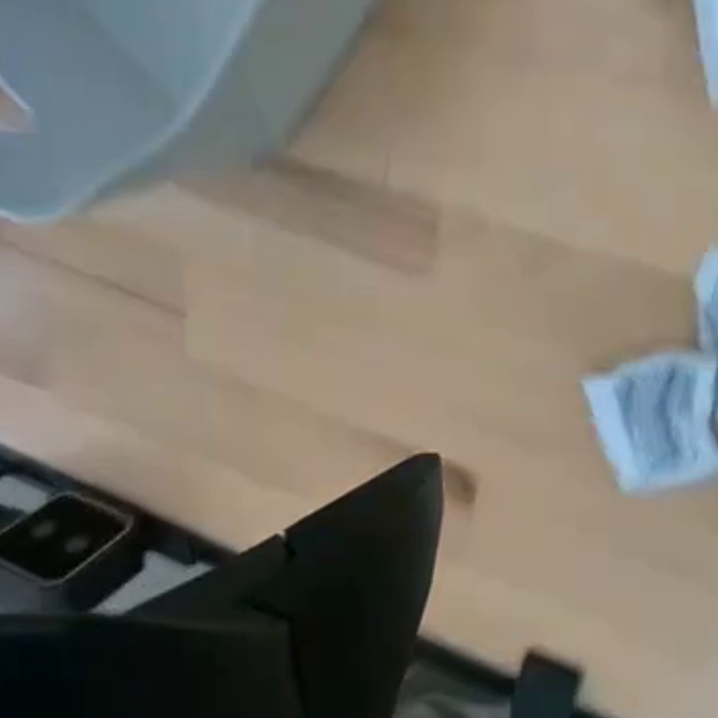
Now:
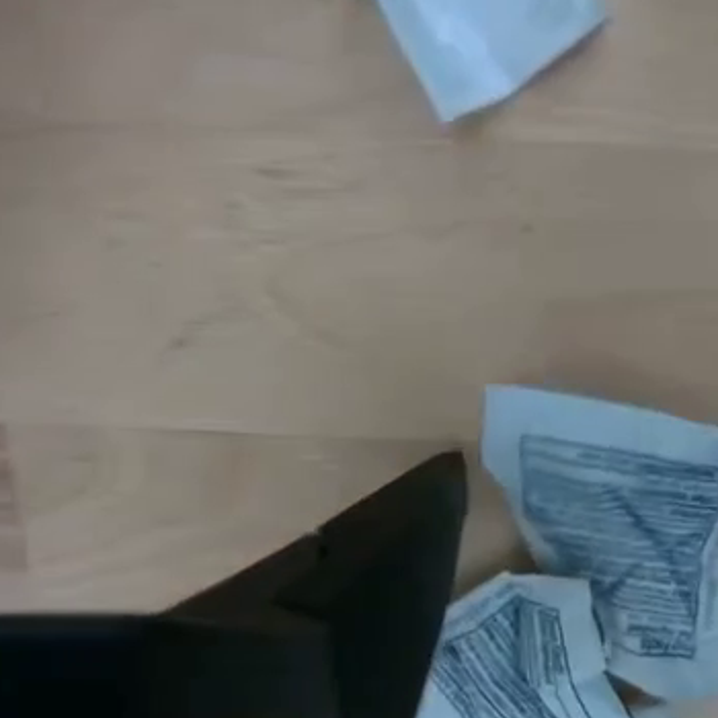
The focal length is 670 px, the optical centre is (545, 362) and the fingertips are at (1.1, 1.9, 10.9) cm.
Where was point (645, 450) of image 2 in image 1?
out of view
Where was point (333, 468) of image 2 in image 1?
[612, 275]
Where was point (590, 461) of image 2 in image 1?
out of view
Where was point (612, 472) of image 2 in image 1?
out of view
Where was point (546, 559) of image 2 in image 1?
[707, 344]
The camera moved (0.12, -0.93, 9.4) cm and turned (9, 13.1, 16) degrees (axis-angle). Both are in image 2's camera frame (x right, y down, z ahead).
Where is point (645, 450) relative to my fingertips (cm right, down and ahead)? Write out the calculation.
In image 1: out of view, so can't triangulate
Depth ~ 9.1 cm
Right of the camera = (x - centre x) * depth / focal length = (645 - 545) * 9.1 / 670 = 1.4 cm
Down from the camera = (y - centre y) * depth / focal length = (450 - 362) * 9.1 / 670 = 1.2 cm
From the fingertips = (right, down, depth) - fingertips = (1.4, 1.2, 9.1) - (1.1, 1.9, 10.9) = (0.3, -0.7, -1.8) cm
Would closing now pinch that exact spot? maybe
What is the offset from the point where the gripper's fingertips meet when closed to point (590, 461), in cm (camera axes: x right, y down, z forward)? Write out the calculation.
In image 1: out of view, so can't triangulate
Depth ~ 9.2 cm
Right of the camera = (x - centre x) * depth / focal length = (590 - 545) * 9.2 / 670 = 0.6 cm
Down from the camera = (y - centre y) * depth / focal length = (461 - 362) * 9.2 / 670 = 1.4 cm
From the fingertips = (right, down, depth) - fingertips = (0.6, 1.4, 9.2) - (1.1, 1.9, 10.9) = (-0.5, -0.5, -1.7) cm
Would closing now pinch that exact spot? maybe
